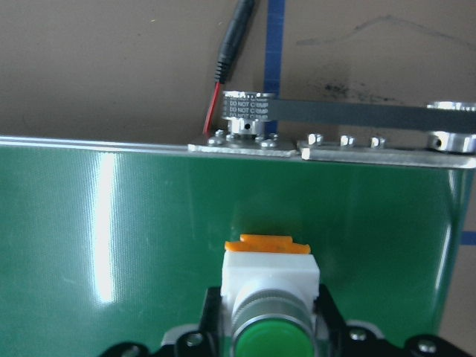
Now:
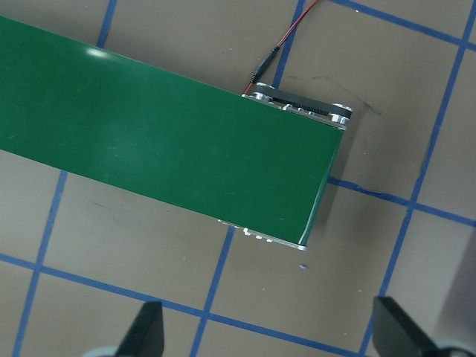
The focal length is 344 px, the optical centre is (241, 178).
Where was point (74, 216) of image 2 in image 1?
out of view
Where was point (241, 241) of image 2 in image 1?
out of view
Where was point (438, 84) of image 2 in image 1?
out of view
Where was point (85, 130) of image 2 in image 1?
out of view
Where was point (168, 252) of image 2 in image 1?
out of view
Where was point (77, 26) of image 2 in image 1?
out of view
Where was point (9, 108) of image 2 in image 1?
out of view
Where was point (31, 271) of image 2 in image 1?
out of view
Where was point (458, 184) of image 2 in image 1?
out of view
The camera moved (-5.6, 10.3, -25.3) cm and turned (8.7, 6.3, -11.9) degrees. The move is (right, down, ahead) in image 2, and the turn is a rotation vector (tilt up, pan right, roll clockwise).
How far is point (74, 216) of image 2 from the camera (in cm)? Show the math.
Match in image 1: out of view, so can't triangulate
Depth ~ 47.9 cm
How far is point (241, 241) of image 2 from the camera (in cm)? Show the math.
Match in image 1: out of view, so can't triangulate
Depth ~ 48.9 cm
